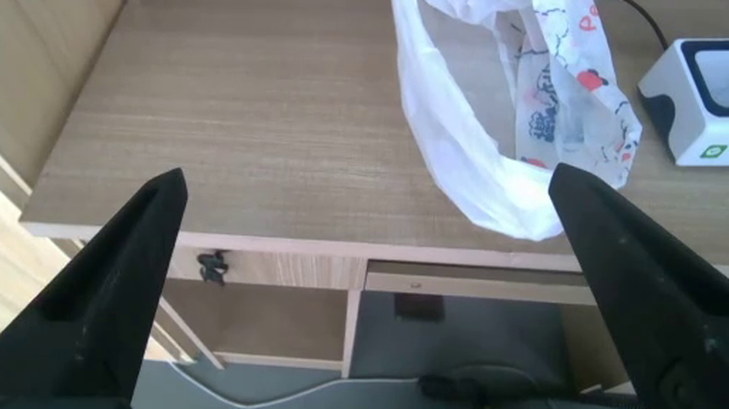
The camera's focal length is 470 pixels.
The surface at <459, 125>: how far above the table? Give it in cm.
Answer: 9.2
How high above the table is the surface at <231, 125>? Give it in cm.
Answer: 0.0
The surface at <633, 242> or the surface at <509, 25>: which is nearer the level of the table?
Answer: surface at <509, 25>
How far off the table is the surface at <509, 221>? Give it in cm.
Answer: 4.4
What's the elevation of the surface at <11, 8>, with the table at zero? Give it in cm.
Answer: 10.1
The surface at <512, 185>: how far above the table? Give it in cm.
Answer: 8.1
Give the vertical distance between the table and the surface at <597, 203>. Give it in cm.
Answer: 26.5
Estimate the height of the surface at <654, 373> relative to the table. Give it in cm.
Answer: 26.4
